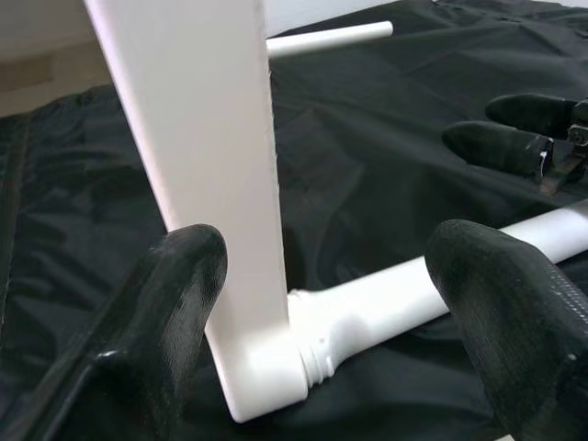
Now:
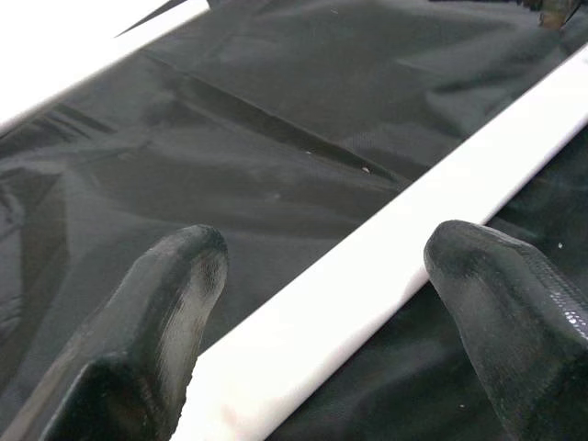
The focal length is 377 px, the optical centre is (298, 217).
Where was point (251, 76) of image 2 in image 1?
[428, 87]
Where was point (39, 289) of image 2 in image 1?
[296, 174]
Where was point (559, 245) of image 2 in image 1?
out of view
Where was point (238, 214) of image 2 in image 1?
[435, 165]
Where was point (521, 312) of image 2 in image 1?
on the gripper
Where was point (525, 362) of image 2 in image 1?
on the gripper
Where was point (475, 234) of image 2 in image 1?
on the gripper
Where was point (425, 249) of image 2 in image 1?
on the gripper
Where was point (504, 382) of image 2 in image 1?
on the gripper
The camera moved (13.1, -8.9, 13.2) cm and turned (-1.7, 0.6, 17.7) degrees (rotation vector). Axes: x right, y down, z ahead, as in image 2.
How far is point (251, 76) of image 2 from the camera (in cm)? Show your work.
Match in image 1: (428, 87)
Lens distortion: small
Without the rotation = (428, 87) rotated by (1.7, -0.6, -17.7) degrees = (377, 42)
Disparity in x = 377 - 251 = 126 px
Pixels from centre = 377 - 298 = 79 px
Depth = (focal length * move right - pixels from centre * move ahead) / disparity = (377 * 13.1 - 79 * 13.2) / 126 = (4938.7 - 1042.8) / 126 = 3895.9 / 126 = 30.9 cm
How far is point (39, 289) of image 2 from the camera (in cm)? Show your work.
Match in image 1: (296, 174)
Lens distortion: small
Without the rotation = (296, 174) rotated by (1.7, -0.6, -17.7) degrees = (277, 166)
Disparity in x = 277 - 39 = 238 px
Pixels from centre = 277 - 298 = -21 px
Depth = (focal length * move right - pixels from centre * move ahead) / disparity = (377 * 13.1 - (-21) * 13.2) / 238 = (4938.7 - (-277.2)) / 238 = 5215.9 / 238 = 21.9 cm
